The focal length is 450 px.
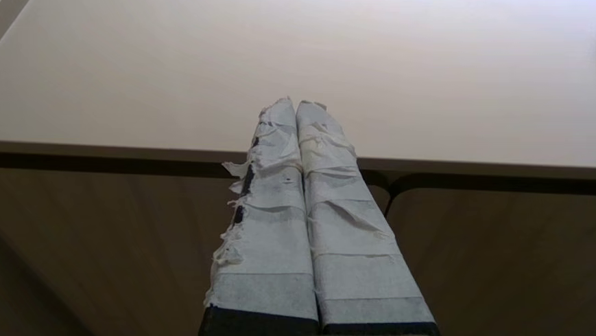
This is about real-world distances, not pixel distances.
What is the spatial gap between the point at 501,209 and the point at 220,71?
27.6 centimetres

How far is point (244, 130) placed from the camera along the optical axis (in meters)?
0.357

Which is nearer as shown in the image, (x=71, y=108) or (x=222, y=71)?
(x=71, y=108)

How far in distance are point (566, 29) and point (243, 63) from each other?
33.3 centimetres

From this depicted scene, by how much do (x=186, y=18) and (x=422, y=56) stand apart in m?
0.239

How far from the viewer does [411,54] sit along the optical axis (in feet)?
1.409

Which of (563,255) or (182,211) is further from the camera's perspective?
(563,255)

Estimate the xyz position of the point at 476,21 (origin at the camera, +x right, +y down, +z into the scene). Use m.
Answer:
(0.183, -0.152, 0.467)

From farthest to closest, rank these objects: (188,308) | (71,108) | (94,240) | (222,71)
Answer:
1. (188,308)
2. (94,240)
3. (222,71)
4. (71,108)

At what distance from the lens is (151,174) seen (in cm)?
35.8

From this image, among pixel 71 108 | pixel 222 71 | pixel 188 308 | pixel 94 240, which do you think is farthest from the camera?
pixel 188 308

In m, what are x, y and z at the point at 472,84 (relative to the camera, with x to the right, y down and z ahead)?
(0.155, -0.075, 0.408)

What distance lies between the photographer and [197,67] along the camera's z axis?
0.399 m

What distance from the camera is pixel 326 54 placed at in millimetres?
421

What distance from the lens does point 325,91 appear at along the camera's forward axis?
0.391 meters

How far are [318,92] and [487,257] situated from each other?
249mm

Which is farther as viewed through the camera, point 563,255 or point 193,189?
point 563,255

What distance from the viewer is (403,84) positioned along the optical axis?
1.320 ft

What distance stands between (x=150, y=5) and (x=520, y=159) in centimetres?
38.3

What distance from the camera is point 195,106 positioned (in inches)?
14.53

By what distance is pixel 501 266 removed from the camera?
489 millimetres

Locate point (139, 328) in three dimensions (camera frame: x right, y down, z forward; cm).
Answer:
(-24.5, 24.5, 67.4)

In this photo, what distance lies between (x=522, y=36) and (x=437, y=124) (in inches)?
6.50
